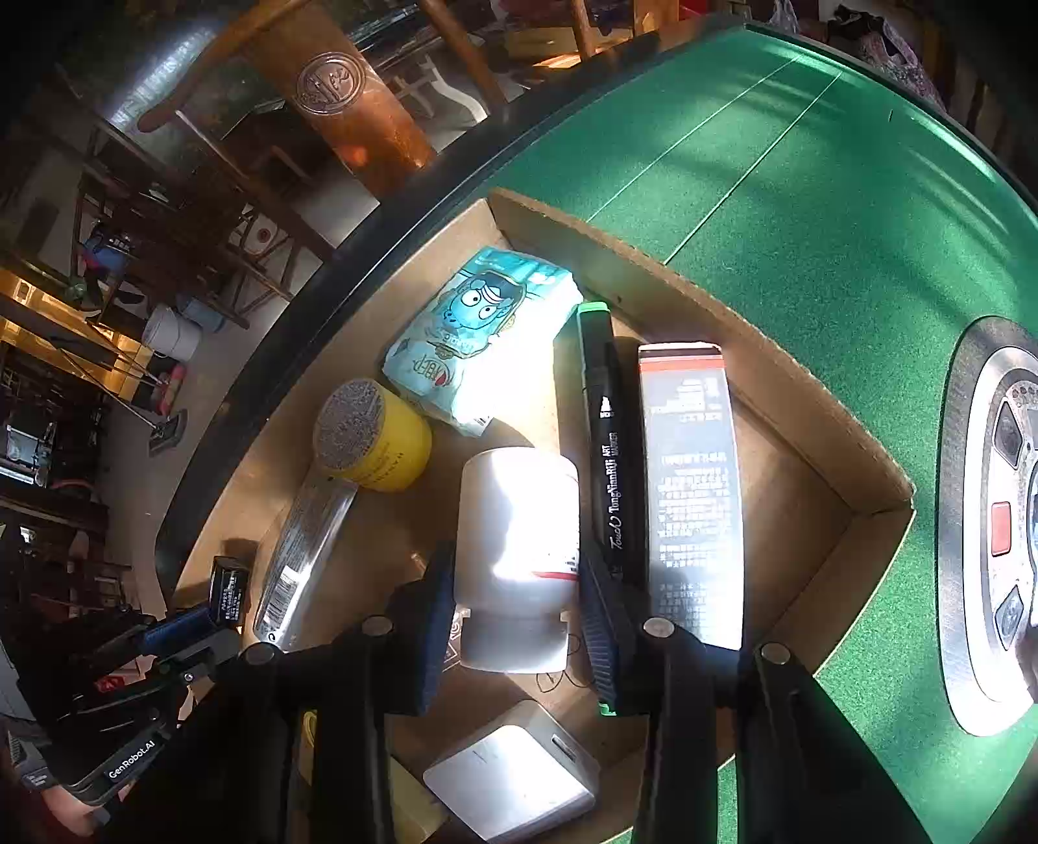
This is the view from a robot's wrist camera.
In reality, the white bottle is 3.2 cm wide.
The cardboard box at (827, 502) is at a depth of 10.9 cm.
